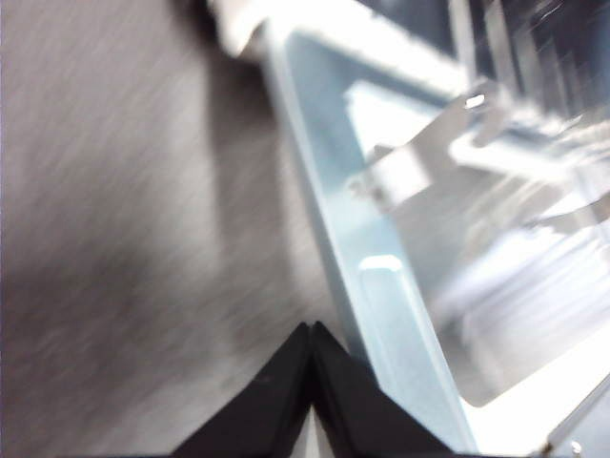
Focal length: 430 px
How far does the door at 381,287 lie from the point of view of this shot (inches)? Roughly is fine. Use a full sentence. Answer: In camera coordinates, the door at 381,287 has a depth of 6 in.
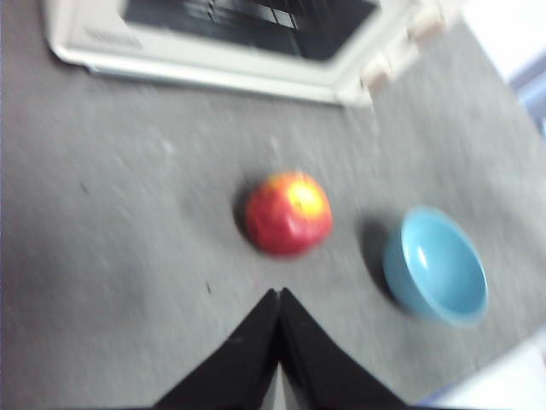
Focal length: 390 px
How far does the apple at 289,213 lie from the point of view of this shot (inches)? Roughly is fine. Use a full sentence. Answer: In camera coordinates, the apple at 289,213 has a depth of 13 in.
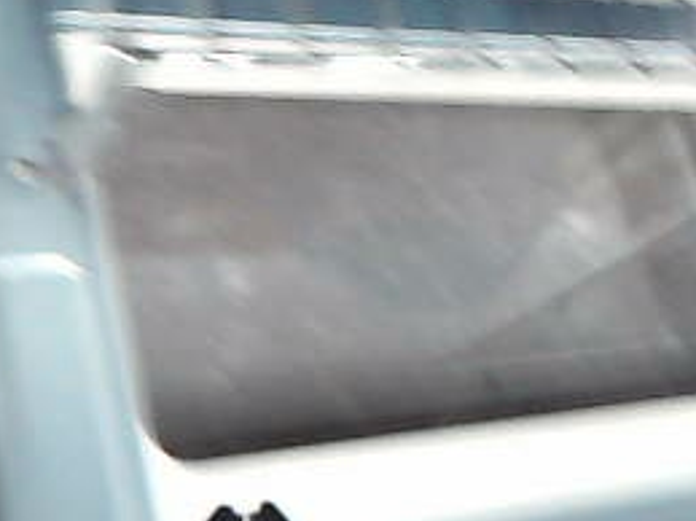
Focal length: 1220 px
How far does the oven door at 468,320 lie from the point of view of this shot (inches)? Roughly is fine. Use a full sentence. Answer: In camera coordinates, the oven door at 468,320 has a depth of 14 in.
